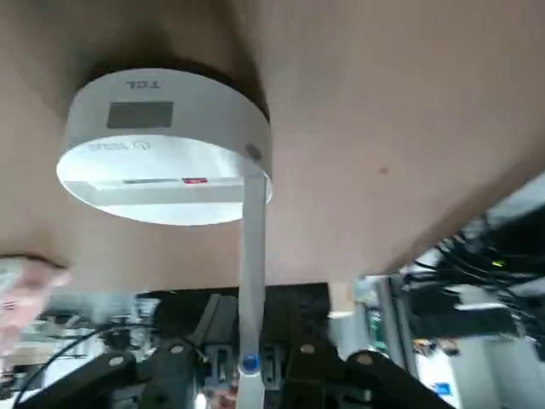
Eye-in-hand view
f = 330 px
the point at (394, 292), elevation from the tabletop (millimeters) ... 37
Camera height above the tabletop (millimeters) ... 131
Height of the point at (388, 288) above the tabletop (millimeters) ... 27
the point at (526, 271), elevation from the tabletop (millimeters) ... 56
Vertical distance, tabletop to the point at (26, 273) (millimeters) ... 25
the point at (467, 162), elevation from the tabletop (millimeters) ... 0
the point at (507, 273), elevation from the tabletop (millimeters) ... 54
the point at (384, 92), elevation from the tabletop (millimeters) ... 0
